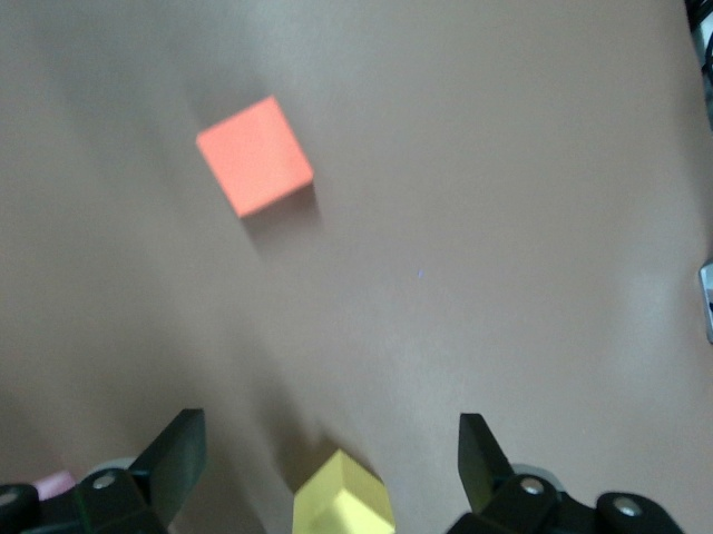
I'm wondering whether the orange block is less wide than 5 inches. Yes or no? Yes
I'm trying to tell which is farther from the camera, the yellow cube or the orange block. yellow cube
